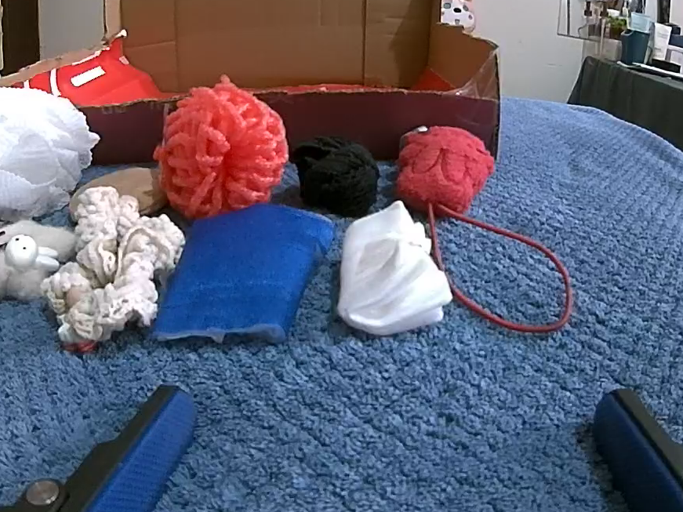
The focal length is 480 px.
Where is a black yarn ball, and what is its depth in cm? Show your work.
Pixel: (337, 176)
Edges: (297, 172), (378, 182)
Size in pixels = √((378 − 297)² + (182 − 172)²) = 82 px
Physical size ≈ 3.7 cm
Depth = focal length × physical size / size in pixels = 480 × 3.7 / 82 = 21.7 cm
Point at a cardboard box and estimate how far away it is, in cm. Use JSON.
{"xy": [276, 25], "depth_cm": 45.8}
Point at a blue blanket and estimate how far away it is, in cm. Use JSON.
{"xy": [628, 261], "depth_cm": 18.0}
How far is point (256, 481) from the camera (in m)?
0.089
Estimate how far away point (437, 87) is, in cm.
40.7
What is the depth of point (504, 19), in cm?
126.9
